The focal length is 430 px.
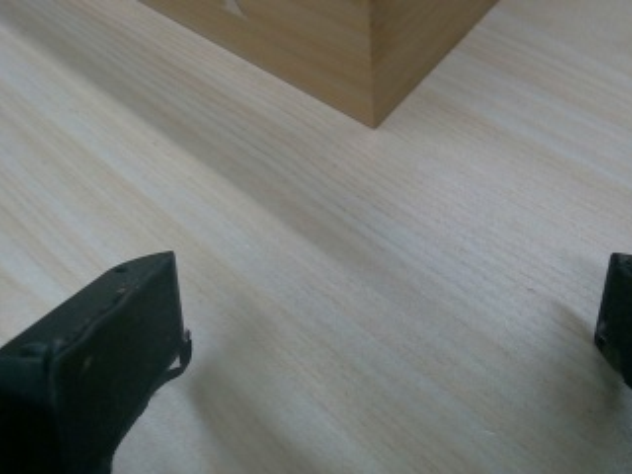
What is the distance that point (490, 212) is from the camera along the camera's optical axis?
0.362 ft

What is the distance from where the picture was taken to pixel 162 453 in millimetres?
95

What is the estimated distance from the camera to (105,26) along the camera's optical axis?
0.169 metres

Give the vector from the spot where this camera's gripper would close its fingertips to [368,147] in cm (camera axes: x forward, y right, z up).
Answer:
(1.4, -0.2, 3.3)

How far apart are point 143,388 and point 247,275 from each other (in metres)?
0.043

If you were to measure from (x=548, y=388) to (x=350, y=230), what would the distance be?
59mm

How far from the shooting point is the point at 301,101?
0.138m

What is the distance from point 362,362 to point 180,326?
0.133 feet

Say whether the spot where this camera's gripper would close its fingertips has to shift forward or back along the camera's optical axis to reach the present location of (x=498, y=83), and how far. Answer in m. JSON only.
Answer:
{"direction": "forward", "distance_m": 0.019}

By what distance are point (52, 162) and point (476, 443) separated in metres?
0.143

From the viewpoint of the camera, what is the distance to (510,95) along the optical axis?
5.01 inches

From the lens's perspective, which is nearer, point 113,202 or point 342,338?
point 342,338

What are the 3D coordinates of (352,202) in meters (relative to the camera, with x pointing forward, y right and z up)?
(0.118, 0.010, 0.009)

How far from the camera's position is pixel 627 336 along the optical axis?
7.3 cm

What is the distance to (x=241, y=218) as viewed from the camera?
12.1 centimetres

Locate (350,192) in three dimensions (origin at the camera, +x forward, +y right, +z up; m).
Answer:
(0.119, 0.010, 0.012)

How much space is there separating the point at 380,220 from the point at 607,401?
66 mm

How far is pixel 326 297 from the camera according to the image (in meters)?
0.106

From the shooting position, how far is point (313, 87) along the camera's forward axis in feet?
0.441

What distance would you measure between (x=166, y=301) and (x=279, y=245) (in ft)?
0.131

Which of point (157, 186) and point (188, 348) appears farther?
point (157, 186)

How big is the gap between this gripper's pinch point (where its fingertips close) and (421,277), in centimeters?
1.1

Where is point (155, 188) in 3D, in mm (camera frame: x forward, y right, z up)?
(129, -47, 14)

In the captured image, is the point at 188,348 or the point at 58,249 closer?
the point at 188,348

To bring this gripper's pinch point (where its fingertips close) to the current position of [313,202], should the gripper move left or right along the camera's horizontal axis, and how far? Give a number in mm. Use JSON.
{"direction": "left", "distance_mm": 19}
